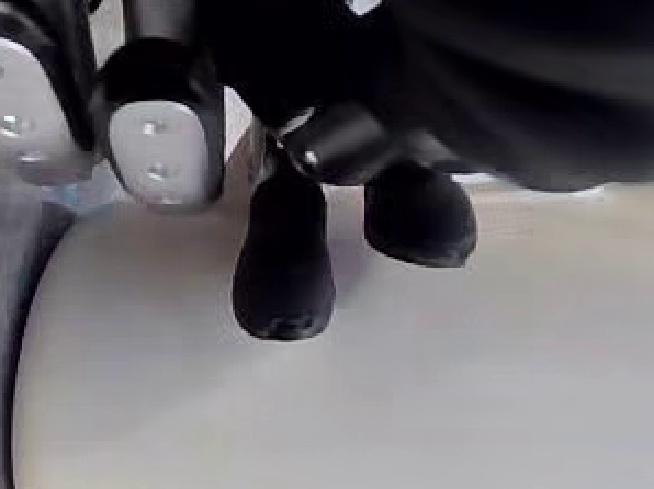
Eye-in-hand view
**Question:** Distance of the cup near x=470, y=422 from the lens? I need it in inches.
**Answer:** 4.0 inches

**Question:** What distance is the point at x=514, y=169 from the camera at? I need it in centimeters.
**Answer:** 6.9 centimeters

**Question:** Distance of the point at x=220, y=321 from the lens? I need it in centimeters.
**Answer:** 10.2 centimeters

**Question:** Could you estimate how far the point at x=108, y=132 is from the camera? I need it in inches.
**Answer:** 3.4 inches

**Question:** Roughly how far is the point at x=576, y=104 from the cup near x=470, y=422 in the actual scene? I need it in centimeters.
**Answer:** 5.7 centimeters

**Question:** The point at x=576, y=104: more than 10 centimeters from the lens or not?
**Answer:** no

